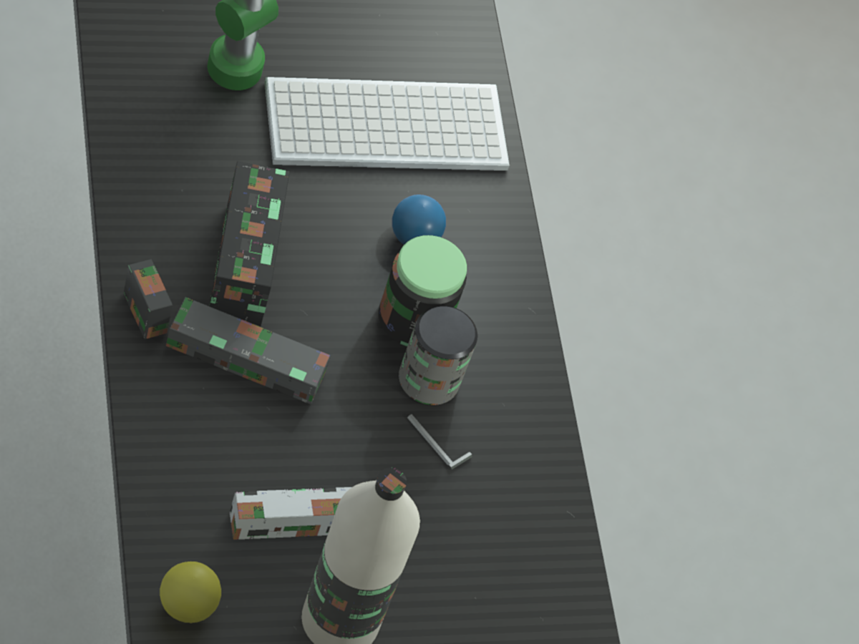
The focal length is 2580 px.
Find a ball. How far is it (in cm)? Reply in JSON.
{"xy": [190, 592], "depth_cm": 278.8}
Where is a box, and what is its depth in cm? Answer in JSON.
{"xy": [249, 242], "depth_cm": 301.9}
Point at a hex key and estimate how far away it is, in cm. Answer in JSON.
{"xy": [437, 447], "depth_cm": 301.9}
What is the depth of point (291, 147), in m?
3.207
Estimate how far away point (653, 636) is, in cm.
385.5
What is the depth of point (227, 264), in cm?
299.6
